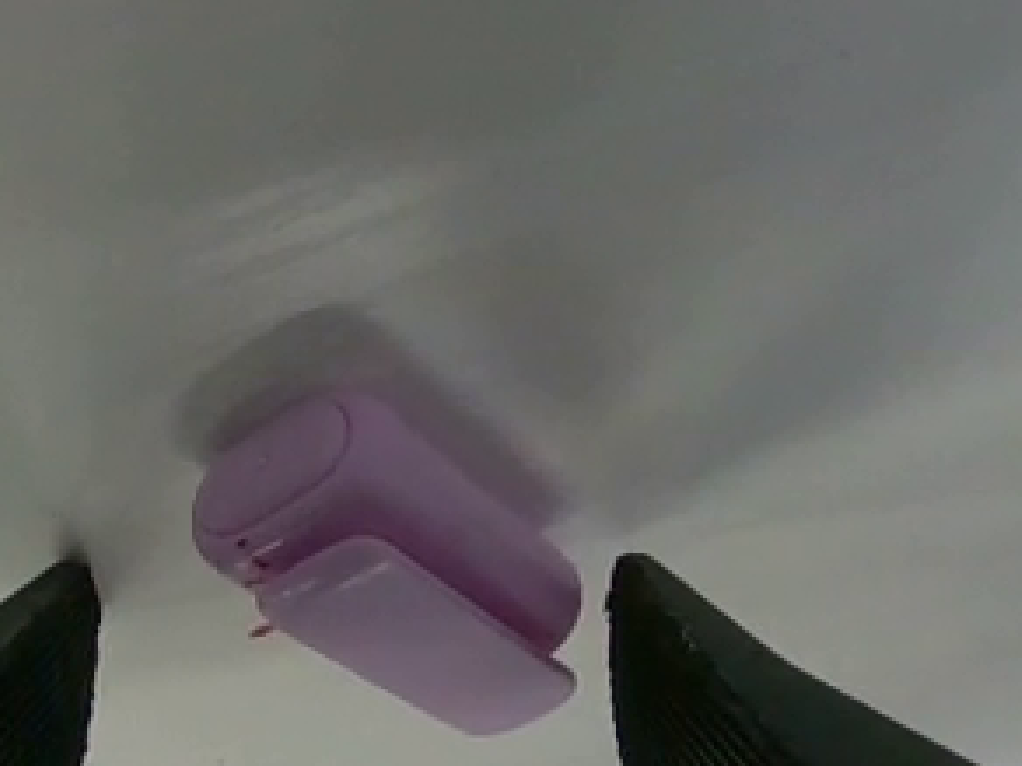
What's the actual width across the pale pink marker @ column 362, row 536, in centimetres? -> Something like 2.2 centimetres.
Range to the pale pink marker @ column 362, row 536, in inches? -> It's 4.9 inches away.
